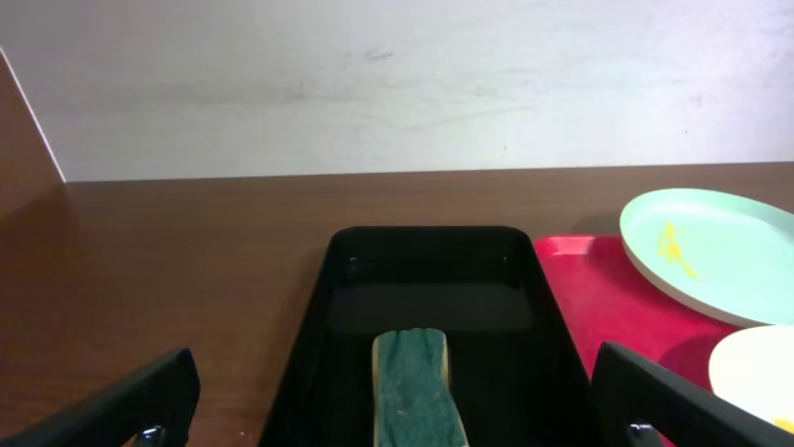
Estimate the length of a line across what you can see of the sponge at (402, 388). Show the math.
Actual size: about 4.7 cm
Edge pixels: (374, 389), (448, 387)
Apparent size = sqrt((448 - 374)^2 + (389 - 387)^2) = 74 px
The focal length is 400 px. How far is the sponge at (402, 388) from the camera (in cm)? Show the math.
Depth = focal length * actual size / apparent size = 400 * 4.7 / 74 = 25.4 cm
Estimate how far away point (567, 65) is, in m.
0.551
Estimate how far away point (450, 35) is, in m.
0.536
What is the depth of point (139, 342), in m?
0.335
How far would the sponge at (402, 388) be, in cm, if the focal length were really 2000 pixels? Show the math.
Depth = focal length * actual size / apparent size = 2000 * 4.7 / 74 = 127.0 cm
